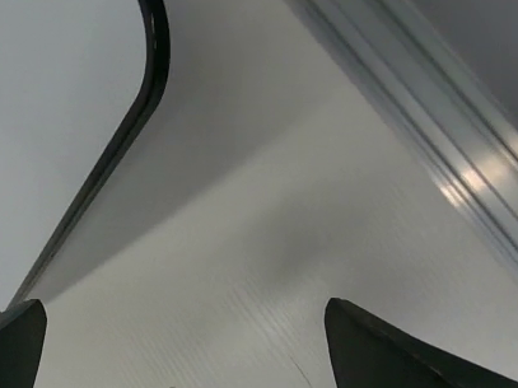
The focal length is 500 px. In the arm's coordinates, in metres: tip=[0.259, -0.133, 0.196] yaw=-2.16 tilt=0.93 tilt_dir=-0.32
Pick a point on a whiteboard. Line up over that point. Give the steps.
Whiteboard: at (17, 43)
Spot straight below the gripper: (286, 280)
Offset right in the image ≈ -0.089 m
Offset up in the image ≈ 0.109 m
Image right, in the arm's axes = (cos(yaw), sin(yaw)) = (cos(-2.16), sin(-2.16)) = (-0.556, -0.831)
Image up, in the arm's axes = (-sin(yaw), cos(yaw)) = (0.831, -0.556)
Move = offset right * image right + offset up * image up = -0.089 * (-0.556, -0.831) + 0.109 * (0.831, -0.556) = (0.140, 0.013) m
Goal = tip + move = (0.259, -0.133) + (0.140, 0.013) = (0.399, -0.120) m
Distance to move = sqrt(0.140^2 + 0.013^2) = 0.141 m
Lined up before moving (within 0.02 m)? 0.141 >= 0.02, so no
